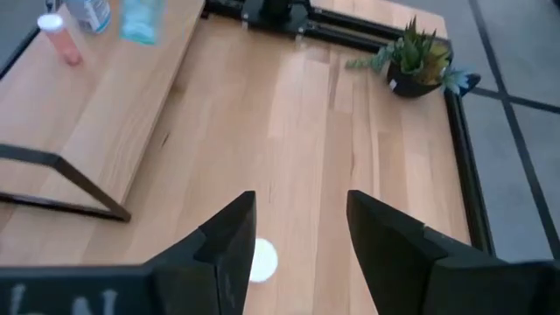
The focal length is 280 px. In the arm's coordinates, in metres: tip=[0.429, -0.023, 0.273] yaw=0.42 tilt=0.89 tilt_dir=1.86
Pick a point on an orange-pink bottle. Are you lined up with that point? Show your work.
Orange-pink bottle: pixel (49, 21)
Spot straight below the gripper: (256, 273)
Error right in the image ≈ -0.275 m
Error up in the image ≈ 0.273 m
Image right, in the arm's axes = (cos(yaw), sin(yaw)) = (cos(0.42), sin(0.42)) = (0.913, 0.408)
Image up, in the arm's axes = (-sin(yaw), cos(yaw)) = (-0.408, 0.913)
Move = error right × image right + error up × image up = -0.275 × (0.913, 0.408) + 0.273 × (-0.408, 0.913) = (-0.362, 0.137) m
New position = tip + move = (0.429, -0.023) + (-0.362, 0.137) = (0.067, 0.114) m
Distance to move = √((-0.362)² + 0.137²) = 0.387 m
Lined up (within 0.02 m)? 0.387 ≥ 0.02, so no
